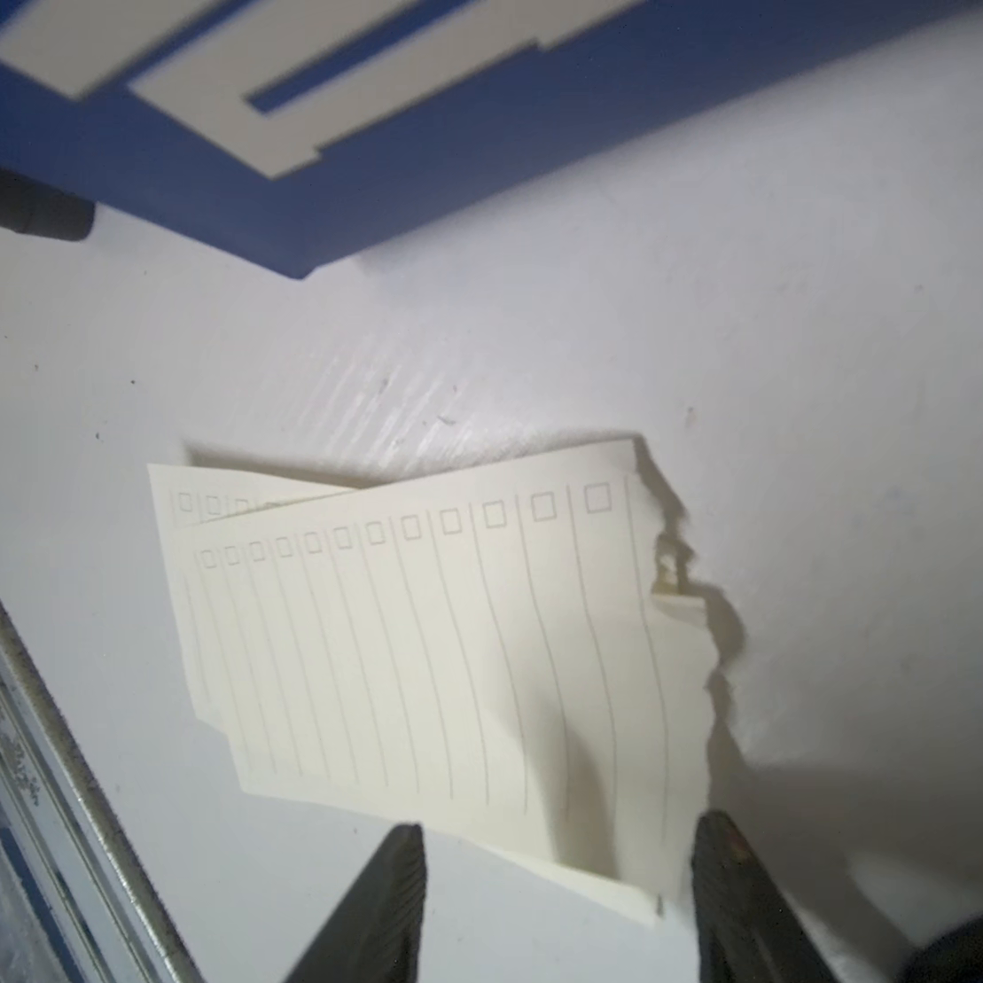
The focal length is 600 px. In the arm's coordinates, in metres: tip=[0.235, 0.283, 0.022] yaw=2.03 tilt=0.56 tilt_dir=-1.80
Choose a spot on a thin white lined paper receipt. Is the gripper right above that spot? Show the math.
Thin white lined paper receipt: at (446, 640)
Going straight down, the gripper lands at: (595, 796)
Error right in the picture ~ -0.033 m
Error up in the picture ~ 0.023 m
Picture right, in the arm's axes = (cos(yaw), sin(yaw)) = (cos(2.03), sin(2.03)) = (-0.443, 0.896)
Picture up, in the arm's axes = (-sin(yaw), cos(yaw)) = (-0.896, -0.443)
Move = error right * picture right + error up * picture up = -0.033 * (-0.443, 0.896) + 0.023 * (-0.896, -0.443) = (-0.006, -0.040) m
New position = tip + move = (0.235, 0.283) + (-0.006, -0.040) = (0.229, 0.243) m
Distance to move = sqrt((-0.006)**2 + (-0.040)**2) = 0.040 m
Lined up (within 0.02 m)? 0.040 >= 0.02, so no
